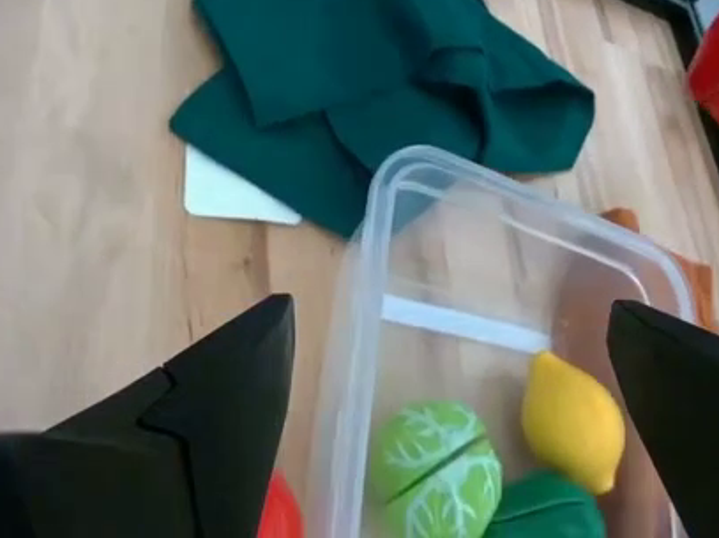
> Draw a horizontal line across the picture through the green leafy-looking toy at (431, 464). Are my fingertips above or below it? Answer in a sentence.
In the picture, the fingertips are above the green leafy-looking toy at (431, 464).
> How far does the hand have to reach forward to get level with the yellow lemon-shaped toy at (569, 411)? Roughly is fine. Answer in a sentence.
Projected onto the approach axis, the distance from the fingertips to the yellow lemon-shaped toy at (569, 411) comes to 11 centimeters.
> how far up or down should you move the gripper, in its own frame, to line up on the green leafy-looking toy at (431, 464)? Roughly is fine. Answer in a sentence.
The gripper's vertical error to the green leafy-looking toy at (431, 464), expressed in its own frame, is 9 centimeters down.
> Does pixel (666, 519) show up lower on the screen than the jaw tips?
Yes.
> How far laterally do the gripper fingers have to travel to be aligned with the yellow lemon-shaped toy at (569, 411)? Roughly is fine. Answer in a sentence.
Lining my fingers up with the yellow lemon-shaped toy at (569, 411) takes a sideways move of 6 centimeters right.
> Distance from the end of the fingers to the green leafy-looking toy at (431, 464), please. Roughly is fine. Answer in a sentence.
The distance separating the green leafy-looking toy at (431, 464) from the fingertips is 11 centimeters.
